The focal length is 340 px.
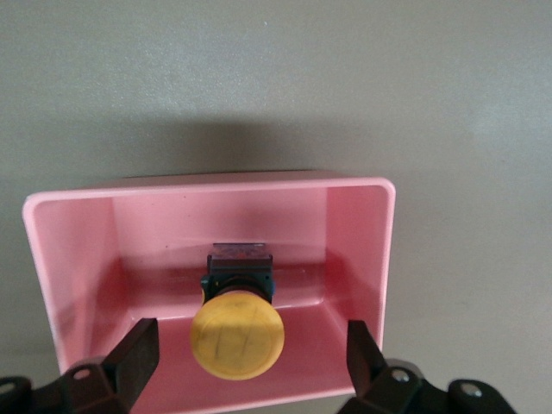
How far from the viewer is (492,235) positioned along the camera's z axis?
0.242 meters

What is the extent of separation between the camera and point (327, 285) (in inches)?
8.89

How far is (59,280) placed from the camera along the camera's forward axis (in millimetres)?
133

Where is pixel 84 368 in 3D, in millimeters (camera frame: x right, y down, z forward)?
(-64, 53, 110)

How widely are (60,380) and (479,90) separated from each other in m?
0.260

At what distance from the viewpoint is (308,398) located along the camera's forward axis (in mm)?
166

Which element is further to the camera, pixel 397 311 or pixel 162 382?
pixel 397 311

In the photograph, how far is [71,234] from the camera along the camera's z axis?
14.2 cm

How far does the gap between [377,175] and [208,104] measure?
0.370ft

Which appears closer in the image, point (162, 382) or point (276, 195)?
point (162, 382)

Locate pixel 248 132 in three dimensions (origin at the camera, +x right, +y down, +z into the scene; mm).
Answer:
(-17, -44, 194)

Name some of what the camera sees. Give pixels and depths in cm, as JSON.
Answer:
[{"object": "pink bin", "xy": [371, 250], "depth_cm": 16.3}, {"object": "yellow button", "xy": [237, 338], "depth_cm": 13.3}]

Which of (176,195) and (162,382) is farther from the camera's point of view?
(176,195)

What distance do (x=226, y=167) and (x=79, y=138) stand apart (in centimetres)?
8.0

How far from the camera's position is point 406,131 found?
0.689 feet

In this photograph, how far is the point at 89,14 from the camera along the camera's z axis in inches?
6.51

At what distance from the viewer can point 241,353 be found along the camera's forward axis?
0.134 meters

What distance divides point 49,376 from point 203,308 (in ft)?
0.504
